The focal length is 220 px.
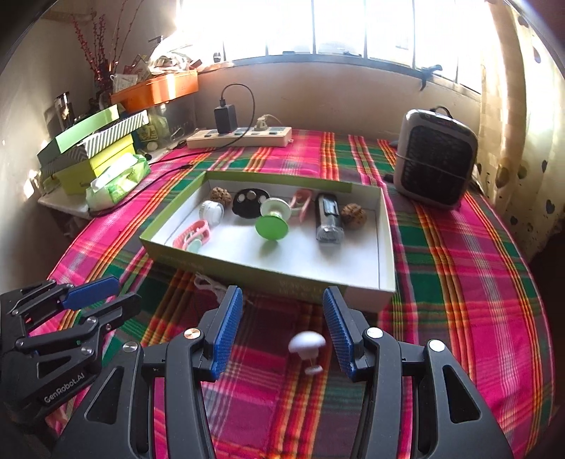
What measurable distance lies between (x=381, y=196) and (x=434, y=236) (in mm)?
91

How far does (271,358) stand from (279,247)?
0.373 feet

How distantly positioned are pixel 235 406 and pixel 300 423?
4.7 centimetres

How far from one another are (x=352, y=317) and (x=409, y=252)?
0.547ft

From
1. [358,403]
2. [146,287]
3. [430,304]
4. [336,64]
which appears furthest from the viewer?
[336,64]

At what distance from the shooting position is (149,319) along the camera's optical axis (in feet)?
0.549

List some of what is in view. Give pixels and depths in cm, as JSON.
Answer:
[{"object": "white round cap", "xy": [212, 210], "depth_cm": 24.0}, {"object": "shallow green box", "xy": [268, 272], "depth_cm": 16.2}, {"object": "small grey heater", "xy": [436, 159], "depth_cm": 22.1}, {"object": "dark cylinder", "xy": [328, 219], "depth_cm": 22.3}, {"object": "small white mushroom-shaped knob", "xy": [306, 344], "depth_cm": 13.2}, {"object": "pink clip", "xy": [194, 235], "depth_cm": 21.8}]

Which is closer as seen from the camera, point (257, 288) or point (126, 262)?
point (257, 288)

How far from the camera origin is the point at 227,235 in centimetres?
24.2

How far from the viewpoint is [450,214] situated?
259 millimetres

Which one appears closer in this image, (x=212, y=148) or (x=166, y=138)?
(x=212, y=148)

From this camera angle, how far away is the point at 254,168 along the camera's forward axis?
36.2 cm

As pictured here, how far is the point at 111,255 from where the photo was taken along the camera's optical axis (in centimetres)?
23.0

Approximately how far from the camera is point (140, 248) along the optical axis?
9.30 inches

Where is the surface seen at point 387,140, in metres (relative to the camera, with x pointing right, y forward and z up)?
(0.284, 0.488, 0.256)

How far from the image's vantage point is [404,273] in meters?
0.193

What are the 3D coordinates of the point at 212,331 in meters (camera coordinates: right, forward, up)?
(-0.028, 0.079, -0.038)

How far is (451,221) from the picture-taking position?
248mm
